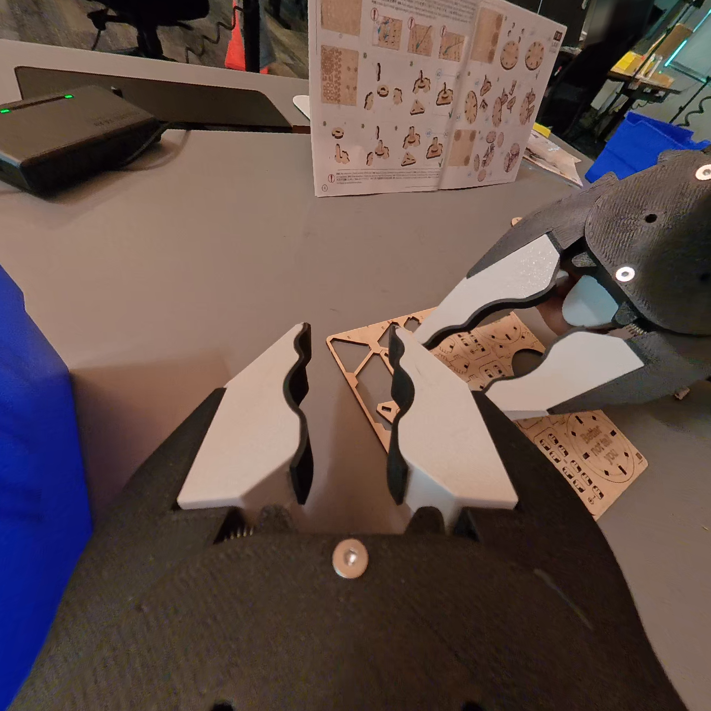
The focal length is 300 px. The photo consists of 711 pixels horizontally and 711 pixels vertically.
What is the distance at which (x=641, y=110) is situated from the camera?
14.564 feet

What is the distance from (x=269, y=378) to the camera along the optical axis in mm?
97

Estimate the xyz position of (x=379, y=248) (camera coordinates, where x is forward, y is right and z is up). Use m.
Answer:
(0.289, 0.023, 0.104)

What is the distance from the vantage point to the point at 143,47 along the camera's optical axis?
4.760ft

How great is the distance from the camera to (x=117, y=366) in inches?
6.51

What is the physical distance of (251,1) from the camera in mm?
1349

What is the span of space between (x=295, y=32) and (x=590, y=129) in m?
3.634

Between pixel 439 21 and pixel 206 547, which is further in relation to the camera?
pixel 439 21

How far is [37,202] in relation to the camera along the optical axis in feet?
0.696

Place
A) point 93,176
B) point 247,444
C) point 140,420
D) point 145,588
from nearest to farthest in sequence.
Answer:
point 145,588 < point 247,444 < point 140,420 < point 93,176

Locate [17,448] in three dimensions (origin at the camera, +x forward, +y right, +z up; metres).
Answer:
(0.087, -0.099, -0.027)

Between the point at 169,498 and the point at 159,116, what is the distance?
1.353 feet

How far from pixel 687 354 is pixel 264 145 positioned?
400mm

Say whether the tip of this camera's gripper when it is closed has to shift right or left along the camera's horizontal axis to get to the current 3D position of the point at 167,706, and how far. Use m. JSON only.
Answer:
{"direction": "left", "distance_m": 0.023}

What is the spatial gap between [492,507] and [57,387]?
6.94 inches

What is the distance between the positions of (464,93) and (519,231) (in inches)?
11.80

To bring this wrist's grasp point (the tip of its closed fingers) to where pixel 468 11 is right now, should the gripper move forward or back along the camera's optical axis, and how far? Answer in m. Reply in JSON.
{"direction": "forward", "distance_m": 0.137}

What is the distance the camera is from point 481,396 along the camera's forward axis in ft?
0.297

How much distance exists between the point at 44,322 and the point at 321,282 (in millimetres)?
170

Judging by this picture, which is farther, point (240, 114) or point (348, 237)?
point (240, 114)

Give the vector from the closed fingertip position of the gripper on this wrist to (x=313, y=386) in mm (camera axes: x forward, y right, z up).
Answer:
(37, -27, -34)

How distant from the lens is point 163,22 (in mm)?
1349

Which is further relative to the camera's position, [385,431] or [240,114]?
[240,114]

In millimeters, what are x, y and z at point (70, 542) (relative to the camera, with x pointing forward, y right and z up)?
(106, -101, -66)

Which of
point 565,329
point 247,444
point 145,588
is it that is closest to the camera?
point 145,588

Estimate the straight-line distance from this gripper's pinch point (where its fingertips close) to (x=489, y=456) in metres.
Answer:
0.095

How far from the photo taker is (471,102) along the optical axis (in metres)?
0.347
